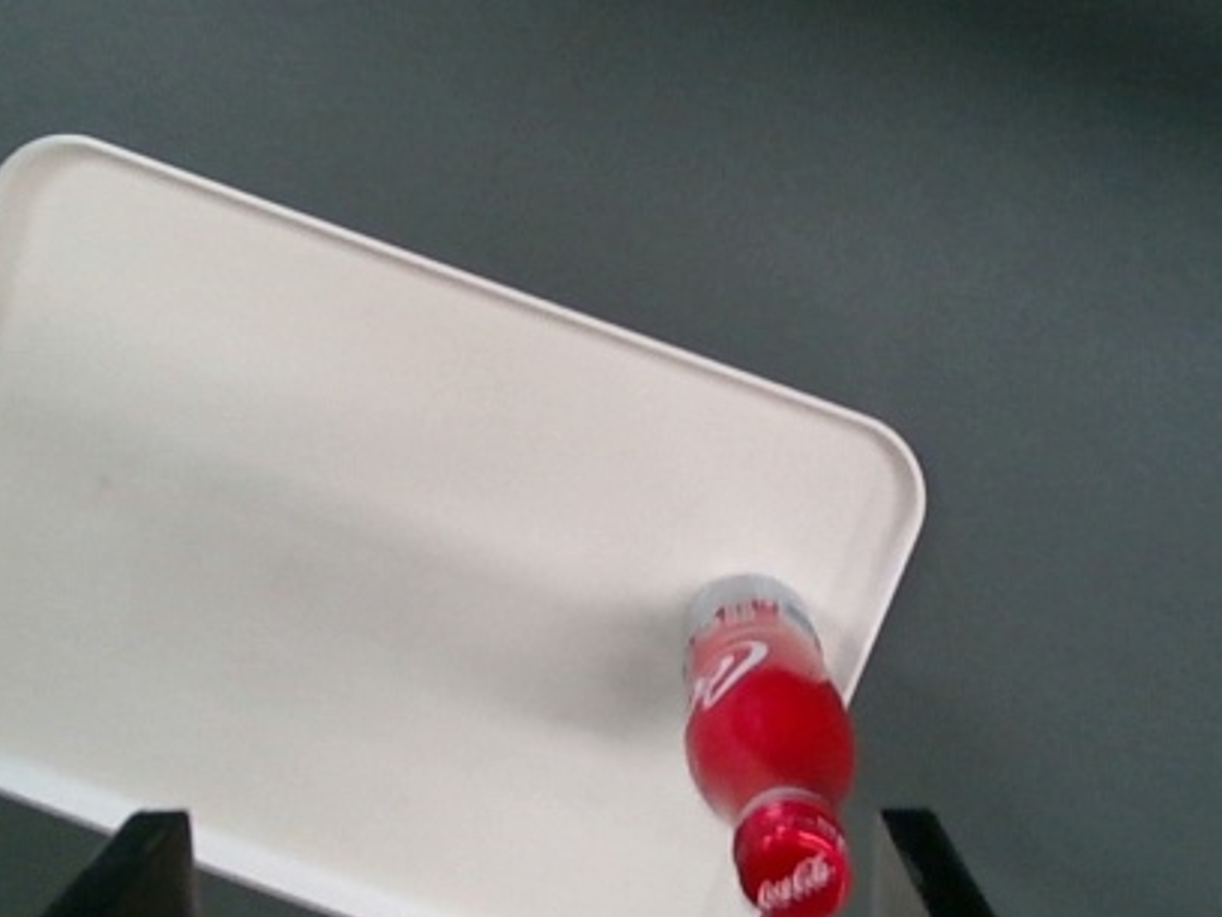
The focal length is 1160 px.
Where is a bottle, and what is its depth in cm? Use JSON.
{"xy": [771, 732], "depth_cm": 32.6}
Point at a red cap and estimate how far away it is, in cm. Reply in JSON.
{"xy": [792, 849], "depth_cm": 28.4}
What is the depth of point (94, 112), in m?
0.441
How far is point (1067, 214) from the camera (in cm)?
43.5
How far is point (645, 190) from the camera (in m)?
0.439
